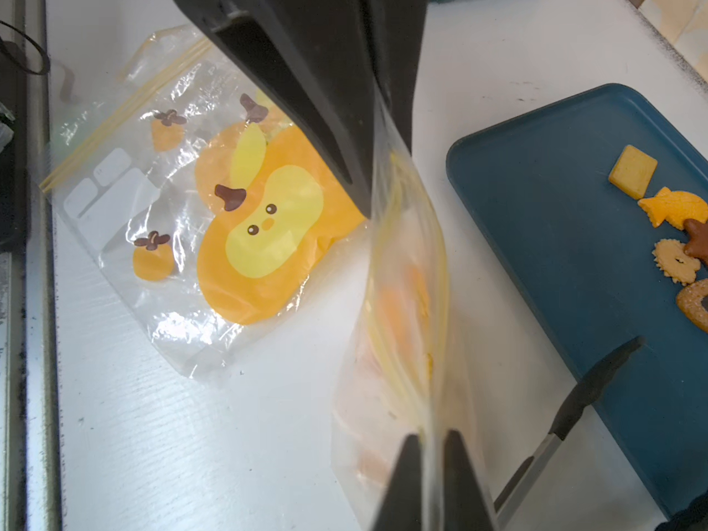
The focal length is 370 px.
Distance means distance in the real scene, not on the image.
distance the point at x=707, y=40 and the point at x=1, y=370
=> approx. 76.0 cm
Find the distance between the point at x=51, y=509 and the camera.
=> approx. 25.0 cm
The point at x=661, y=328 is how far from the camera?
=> approx. 26.8 cm
